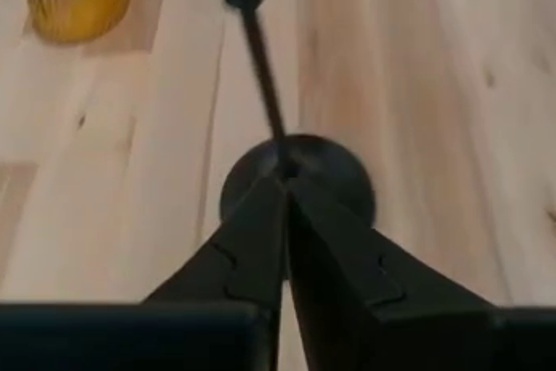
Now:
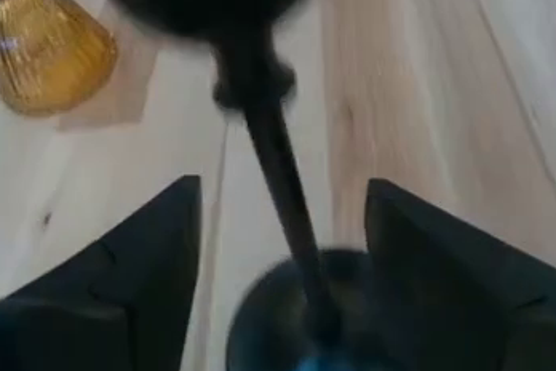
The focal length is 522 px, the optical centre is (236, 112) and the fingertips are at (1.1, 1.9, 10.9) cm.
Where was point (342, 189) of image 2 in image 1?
[306, 97]
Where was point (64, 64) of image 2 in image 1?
[87, 4]
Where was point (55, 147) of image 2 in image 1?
[82, 69]
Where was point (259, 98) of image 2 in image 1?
[251, 2]
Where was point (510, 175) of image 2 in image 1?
[428, 88]
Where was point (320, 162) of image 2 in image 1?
[291, 74]
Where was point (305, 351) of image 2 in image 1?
[273, 185]
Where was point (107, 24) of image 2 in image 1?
out of view
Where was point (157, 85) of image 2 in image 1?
[163, 22]
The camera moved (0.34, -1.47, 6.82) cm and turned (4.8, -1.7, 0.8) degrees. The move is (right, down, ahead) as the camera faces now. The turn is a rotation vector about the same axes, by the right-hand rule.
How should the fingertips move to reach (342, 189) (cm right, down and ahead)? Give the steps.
Match in image 1: (306, 97)
Lens distortion: small
With the camera's turn undone = (306, 97) rotated by (-4.8, 1.7, -0.8) degrees = (322, 140)
Disparity in y = 140 - 189 = -49 px
Pixels from centre = 140 - 112 = 28 px
Depth = (focal length * move down - pixels from centre * move ahead) / disparity = (522 * (-1.47) - 28 * 6.82) / (-49) = (-767.34 - 190.96) / (-49) = -958.3 / (-49) = 19.6 cm
Right of the camera = (x - centre x) * depth / focal length = (342 - 236) * 19.6 / 522 = 4.0 cm
Down from the camera = (y - centre y) * depth / focal length = (189 - 112) * 19.6 / 522 = 2.9 cm
Offset = (right, down, depth) - fingertips = (4.0, 2.9, 19.6) - (1.1, 1.9, 10.9) = (2.9, 1.0, 8.7) cm
Would the fingertips close on that exact spot? no
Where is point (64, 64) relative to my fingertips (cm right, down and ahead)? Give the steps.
Match in image 1: (87, 4)
Lens distortion: small
With the camera's turn undone = (87, 4) rotated by (-4.8, 1.7, -0.8) degrees = (104, 52)
Disparity in x = 104 - 64 = 40 px
Pixels from centre = 104 - 236 = -132 px
Depth = (focal length * move right - pixels from centre * move ahead) / disparity = (522 * 0.34 - (-132) * 6.82) / 40 = (177.48 - (-900.24)) / 40 = 1077.72 / 40 = 26.9 cm
Right of the camera = (x - centre x) * depth / focal length = (64 - 236) * 26.9 / 522 = -8.9 cm
Down from the camera = (y - centre y) * depth / focal length = (64 - 112) * 26.9 / 522 = -2.5 cm
Offset = (right, down, depth) - fingertips = (-8.9, -2.5, 26.9) - (1.1, 1.9, 10.9) = (-10.0, -4.4, 16.0) cm
Would the fingertips close on that exact spot? no
